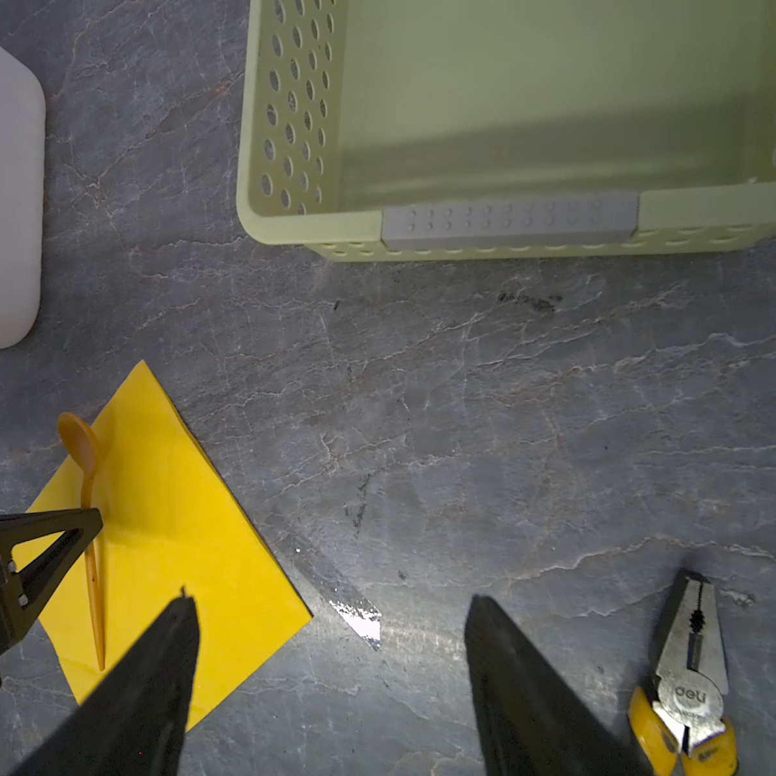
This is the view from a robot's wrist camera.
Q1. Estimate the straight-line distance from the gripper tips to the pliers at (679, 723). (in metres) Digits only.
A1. 0.180

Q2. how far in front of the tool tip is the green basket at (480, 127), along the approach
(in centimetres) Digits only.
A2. 19.0

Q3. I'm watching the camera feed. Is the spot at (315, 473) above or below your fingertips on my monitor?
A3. above

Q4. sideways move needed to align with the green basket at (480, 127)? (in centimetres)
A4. right: 8.0

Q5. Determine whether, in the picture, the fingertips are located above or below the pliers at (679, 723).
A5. above

